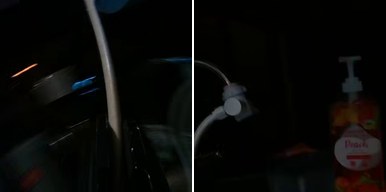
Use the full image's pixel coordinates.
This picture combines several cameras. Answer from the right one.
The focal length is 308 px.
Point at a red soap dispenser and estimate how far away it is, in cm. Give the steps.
Pixel: (356, 166)
Edges: (334, 138), (380, 134)
Apparent size = sqrt((380 - 334)**2 + (138 - 134)**2) = 46 px
True size ~ 7.3 cm
Depth = focal length * true size / apparent size = 308 * 7.3 / 46 = 48.9 cm
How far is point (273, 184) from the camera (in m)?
0.59
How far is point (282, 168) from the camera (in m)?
0.57
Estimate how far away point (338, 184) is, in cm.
51.8
